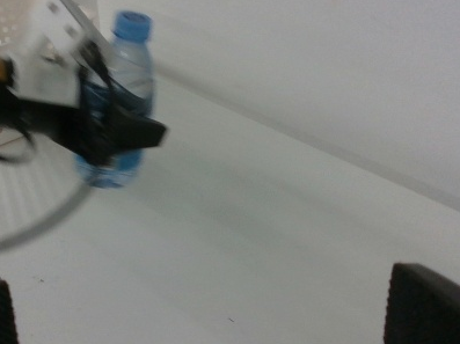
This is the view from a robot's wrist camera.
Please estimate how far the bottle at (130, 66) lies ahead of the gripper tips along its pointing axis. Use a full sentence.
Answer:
Only counting the approach direction, the bottle at (130, 66) is forward of the fingertip plane by 33.5 centimetres.
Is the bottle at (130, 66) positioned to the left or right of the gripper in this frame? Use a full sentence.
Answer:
To line up with the bottle at (130, 66), the gripper must shift left.
